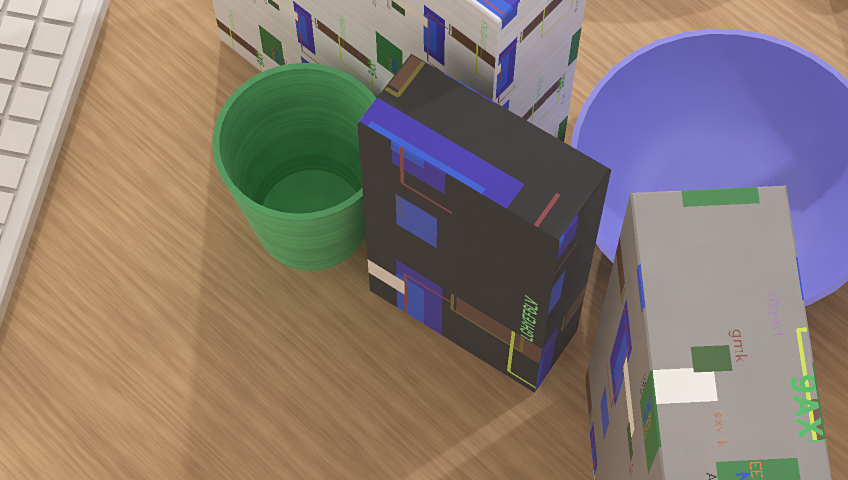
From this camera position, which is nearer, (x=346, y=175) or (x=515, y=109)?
(x=515, y=109)

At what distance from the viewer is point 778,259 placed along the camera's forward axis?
0.619m

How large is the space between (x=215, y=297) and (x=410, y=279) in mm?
104

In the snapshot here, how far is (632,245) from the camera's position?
631 mm

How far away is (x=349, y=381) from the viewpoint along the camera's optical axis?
812 millimetres

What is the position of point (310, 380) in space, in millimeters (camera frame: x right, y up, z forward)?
(-53, -66, 812)

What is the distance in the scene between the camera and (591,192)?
0.665 meters

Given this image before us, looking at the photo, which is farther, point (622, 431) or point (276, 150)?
point (276, 150)

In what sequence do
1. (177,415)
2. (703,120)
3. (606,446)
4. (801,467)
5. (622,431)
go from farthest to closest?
1. (703,120)
2. (177,415)
3. (606,446)
4. (622,431)
5. (801,467)

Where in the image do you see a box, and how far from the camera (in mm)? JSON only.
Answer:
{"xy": [477, 220], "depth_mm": 685}

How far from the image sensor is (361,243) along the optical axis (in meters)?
0.842

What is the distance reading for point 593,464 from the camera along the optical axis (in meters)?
0.792

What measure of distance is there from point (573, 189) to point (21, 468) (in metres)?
0.300

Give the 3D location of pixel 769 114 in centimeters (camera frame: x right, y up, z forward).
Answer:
(17.0, 6.2, 85.7)

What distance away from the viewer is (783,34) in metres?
0.890

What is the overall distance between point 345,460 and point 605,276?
15.3 cm

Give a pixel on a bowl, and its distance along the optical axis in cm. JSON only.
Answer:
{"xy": [728, 135], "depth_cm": 86.1}

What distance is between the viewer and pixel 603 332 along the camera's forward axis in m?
0.730

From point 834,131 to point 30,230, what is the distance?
1.283 feet
